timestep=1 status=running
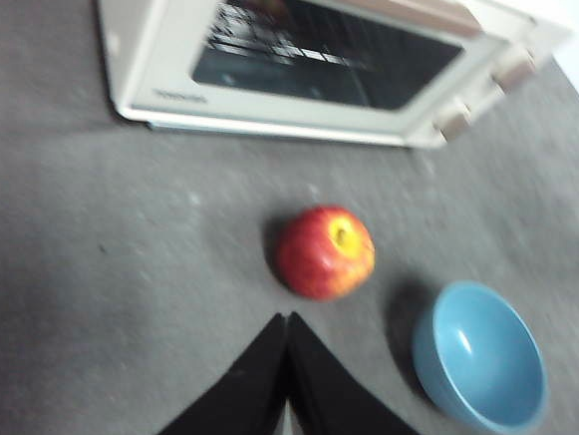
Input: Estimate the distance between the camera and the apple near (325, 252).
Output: Roughly 33.7 centimeters
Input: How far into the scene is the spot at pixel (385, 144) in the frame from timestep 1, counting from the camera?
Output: Roughly 49.9 centimeters
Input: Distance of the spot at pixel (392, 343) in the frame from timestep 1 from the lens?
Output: Roughly 39.9 centimeters
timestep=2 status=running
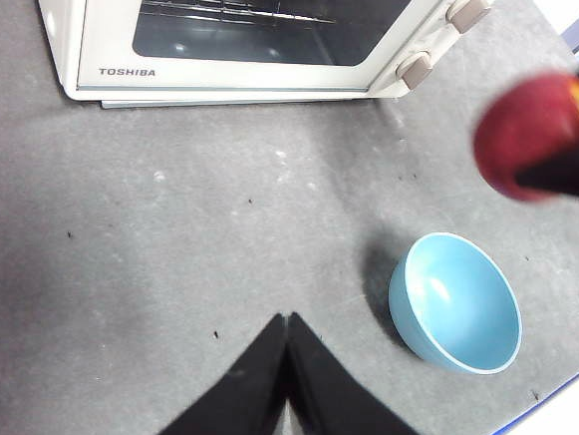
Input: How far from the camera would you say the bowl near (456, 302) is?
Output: Roughly 43.1 centimeters
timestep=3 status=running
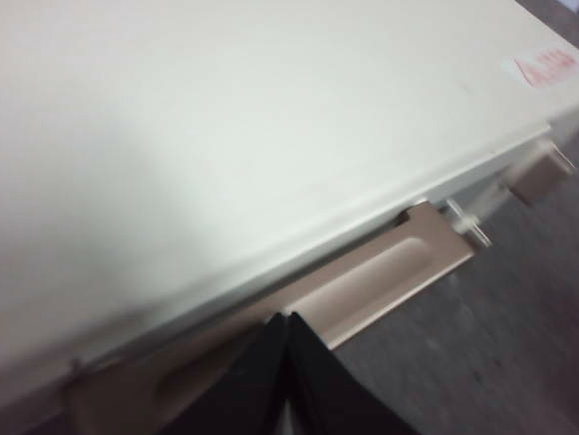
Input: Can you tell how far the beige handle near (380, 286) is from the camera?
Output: Roughly 14.2 centimeters
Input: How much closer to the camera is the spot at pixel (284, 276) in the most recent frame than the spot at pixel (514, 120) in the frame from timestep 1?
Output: 60.9 centimeters
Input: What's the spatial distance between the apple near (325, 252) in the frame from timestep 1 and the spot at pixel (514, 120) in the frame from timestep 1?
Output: Roughly 56.4 centimeters
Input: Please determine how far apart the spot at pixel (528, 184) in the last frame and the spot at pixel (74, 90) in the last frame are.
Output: Roughly 22.9 centimeters
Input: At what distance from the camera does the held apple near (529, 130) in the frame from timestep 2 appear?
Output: Roughly 22.8 centimeters
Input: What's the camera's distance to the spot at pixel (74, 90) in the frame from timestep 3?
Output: Roughly 14.5 centimeters
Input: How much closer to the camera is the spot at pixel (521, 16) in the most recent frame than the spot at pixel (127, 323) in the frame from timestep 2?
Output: 7.4 centimeters
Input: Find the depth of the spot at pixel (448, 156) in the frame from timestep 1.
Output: Roughly 59.3 centimeters
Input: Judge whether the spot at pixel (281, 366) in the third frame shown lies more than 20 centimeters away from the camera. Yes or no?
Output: No
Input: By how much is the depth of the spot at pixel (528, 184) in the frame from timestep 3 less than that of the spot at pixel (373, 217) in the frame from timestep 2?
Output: 20.5 centimeters
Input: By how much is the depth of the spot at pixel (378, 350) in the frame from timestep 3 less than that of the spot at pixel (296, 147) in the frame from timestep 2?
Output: 11.7 centimeters
